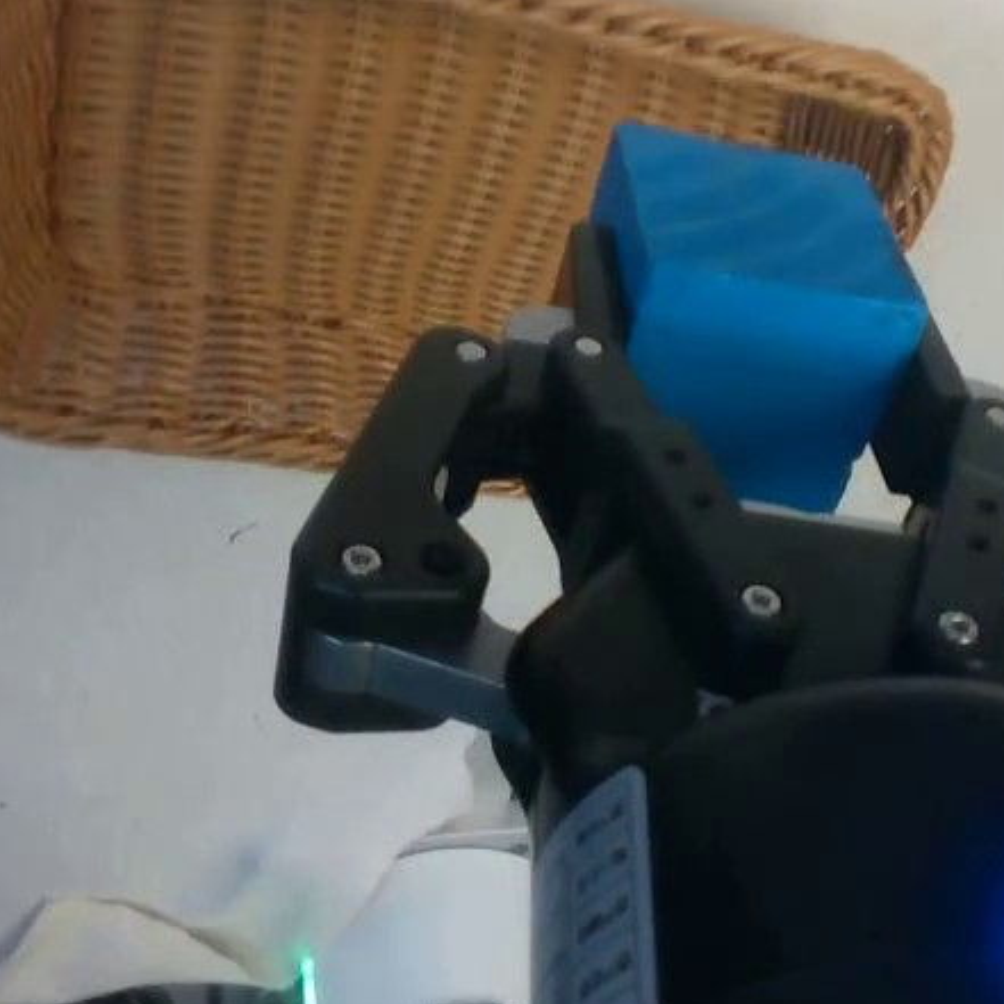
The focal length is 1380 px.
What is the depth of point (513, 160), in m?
0.468
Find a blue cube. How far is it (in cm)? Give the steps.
Position in the image: (761, 310)
Edge pixels: (626, 300), (912, 353)
Size in pixels = sqrt((912 - 626)^2 + (353 - 300)^2) = 291 px
Actual size ≈ 4.3 cm
Distance = focal length * actual size / size in pixels = 1380 * 4.3 / 291 = 20.4 cm
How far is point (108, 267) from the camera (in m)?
0.466
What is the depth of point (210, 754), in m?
0.676
